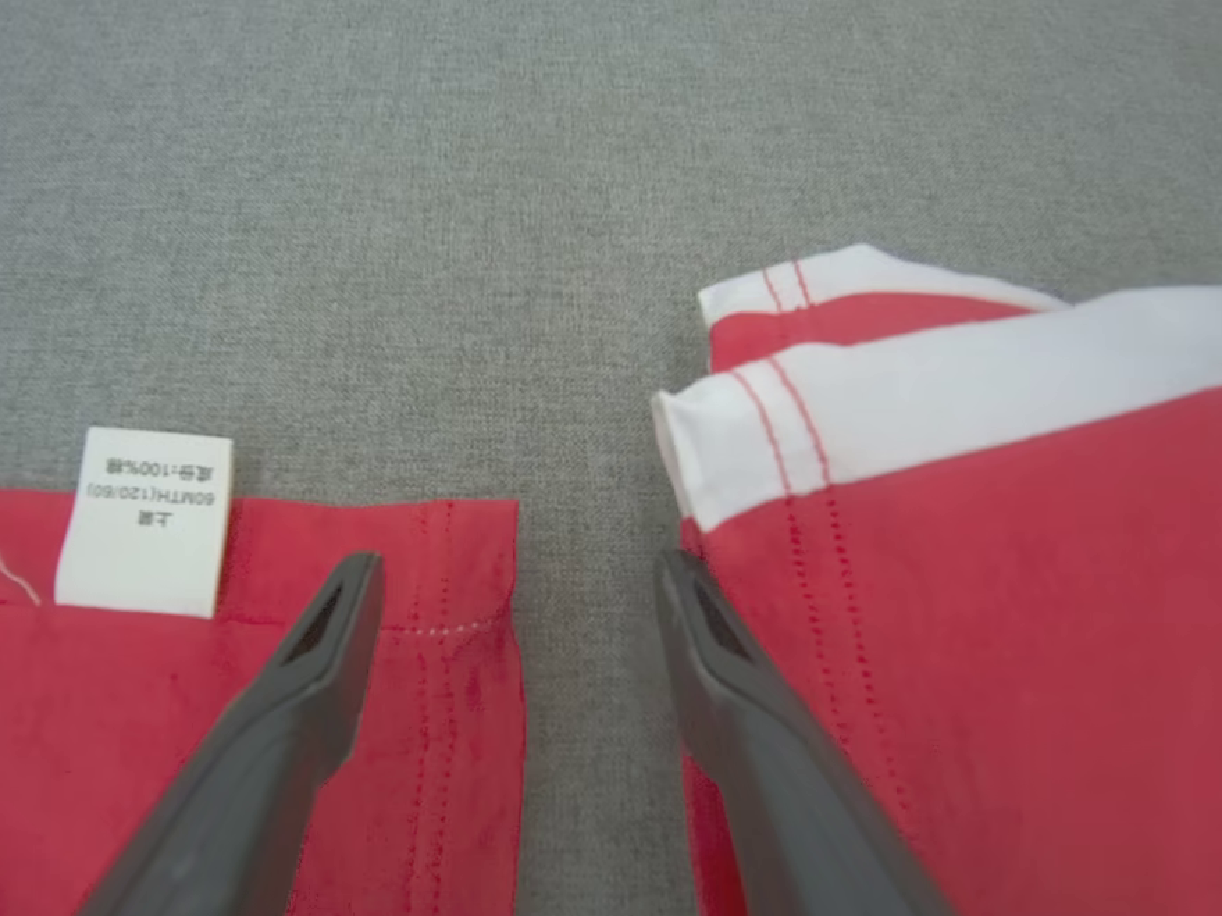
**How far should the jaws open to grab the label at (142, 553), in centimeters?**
Approx. 2.6cm

